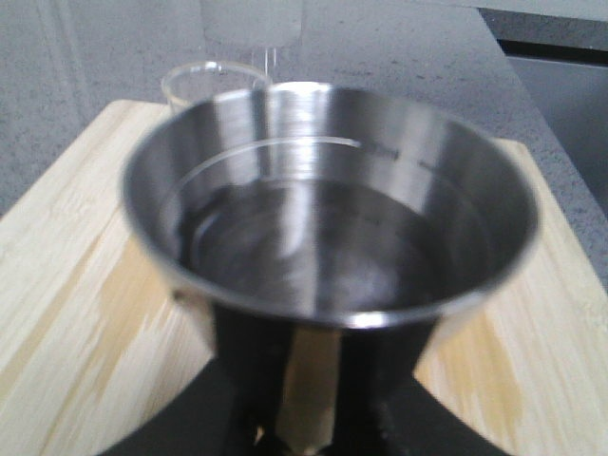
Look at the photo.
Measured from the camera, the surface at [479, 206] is 0.095 m away.
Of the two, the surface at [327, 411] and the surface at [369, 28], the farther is the surface at [369, 28].
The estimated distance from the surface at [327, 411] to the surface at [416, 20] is 0.579 m.
